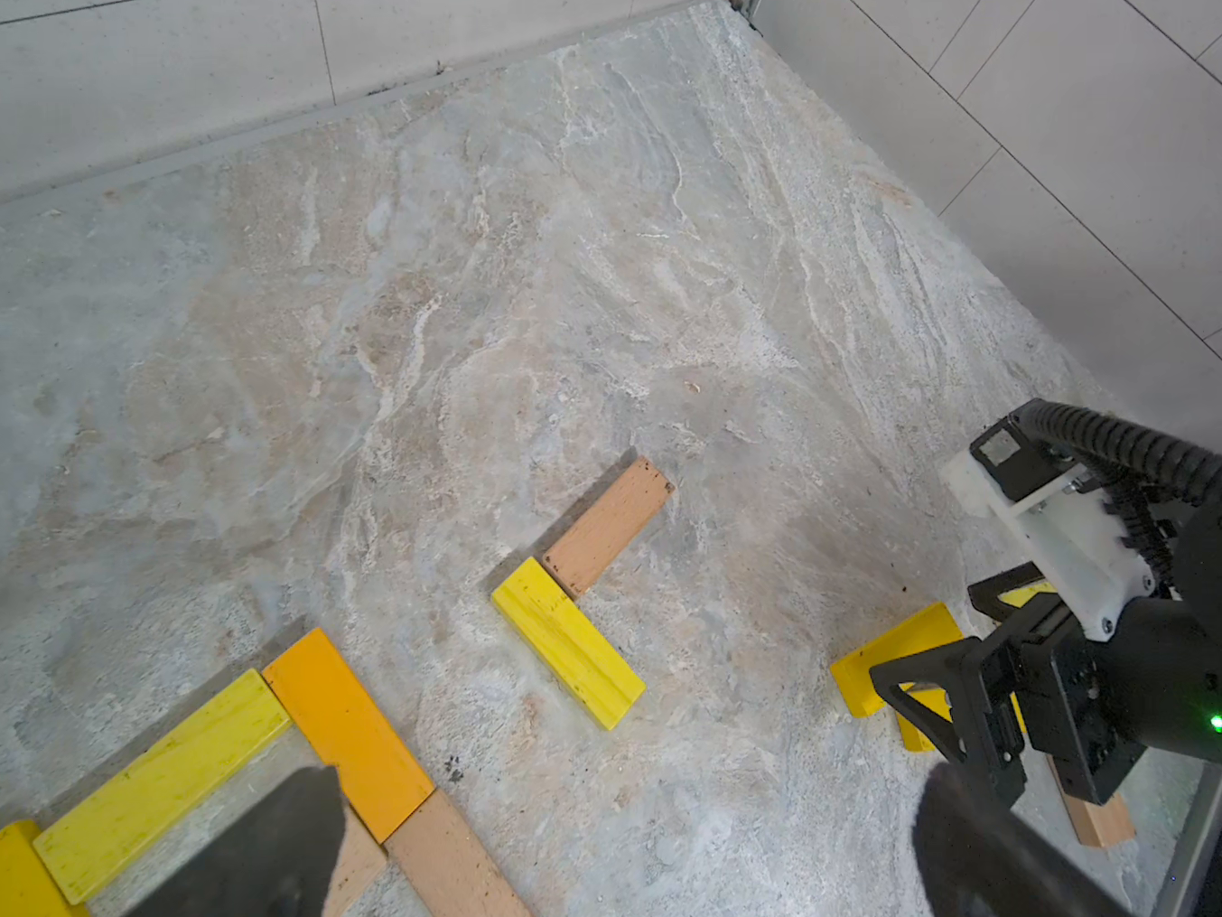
Looking at the yellow block seen at (529, 597) and the orange block seen at (385, 785), what sits nearer the lens is the orange block.
The object referred to as the orange block seen at (385, 785) is roughly 9 centimeters long.
Measured point to point, the yellow block seen at (529, 597) and the orange block seen at (385, 785) are 10 centimeters apart.
